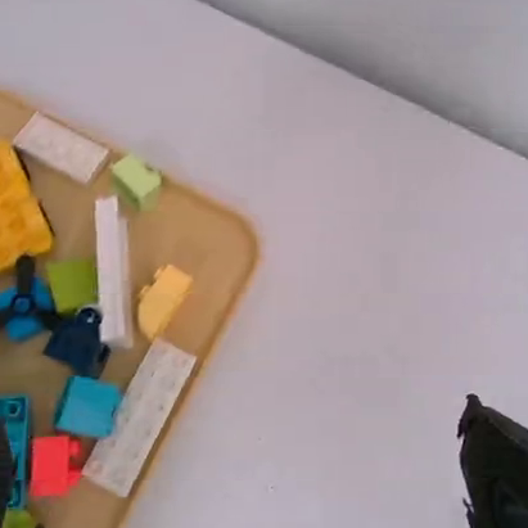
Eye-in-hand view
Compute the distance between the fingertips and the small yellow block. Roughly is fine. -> 24 centimetres.
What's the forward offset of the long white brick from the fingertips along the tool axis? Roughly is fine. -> 17 centimetres.
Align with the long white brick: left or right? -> Left.
